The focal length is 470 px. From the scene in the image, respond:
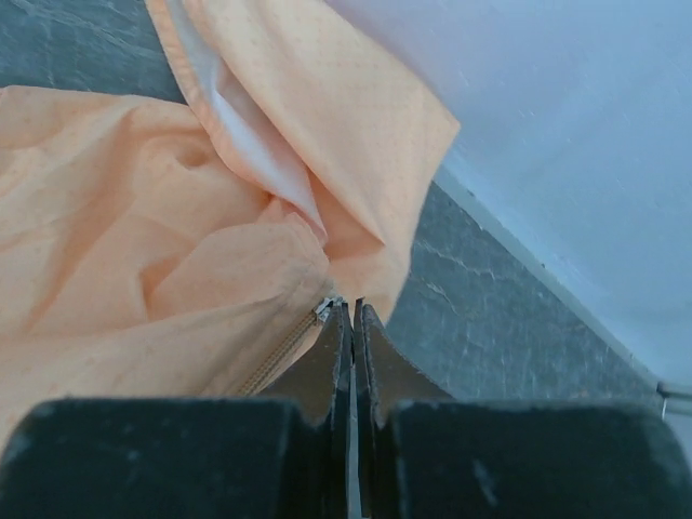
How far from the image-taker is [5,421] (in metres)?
0.158

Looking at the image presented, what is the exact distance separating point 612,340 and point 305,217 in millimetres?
394

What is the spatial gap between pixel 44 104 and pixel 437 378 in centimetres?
26.3

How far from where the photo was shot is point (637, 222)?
0.313 m

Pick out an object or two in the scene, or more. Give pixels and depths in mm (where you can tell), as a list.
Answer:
- orange hood [337, 119]: 221 mm
- metal slider [327, 309]

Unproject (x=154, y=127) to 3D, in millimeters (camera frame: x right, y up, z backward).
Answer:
(-80, 55, -197)

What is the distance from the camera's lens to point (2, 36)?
183mm

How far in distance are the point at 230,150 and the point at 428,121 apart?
107 mm

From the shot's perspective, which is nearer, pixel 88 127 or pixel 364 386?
pixel 364 386

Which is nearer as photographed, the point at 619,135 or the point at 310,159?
the point at 310,159

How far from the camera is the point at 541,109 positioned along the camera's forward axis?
0.864ft

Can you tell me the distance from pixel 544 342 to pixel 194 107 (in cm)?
33.1

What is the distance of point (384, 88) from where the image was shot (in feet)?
0.763

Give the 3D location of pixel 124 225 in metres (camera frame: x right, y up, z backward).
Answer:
(-0.088, 0.014, -0.189)

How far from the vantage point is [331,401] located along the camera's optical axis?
0.075 m

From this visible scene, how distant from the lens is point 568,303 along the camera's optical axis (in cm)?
42.4

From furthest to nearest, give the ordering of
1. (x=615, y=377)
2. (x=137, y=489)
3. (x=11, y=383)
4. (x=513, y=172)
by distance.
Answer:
1. (x=615, y=377)
2. (x=513, y=172)
3. (x=11, y=383)
4. (x=137, y=489)

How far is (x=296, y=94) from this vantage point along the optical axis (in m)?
0.211
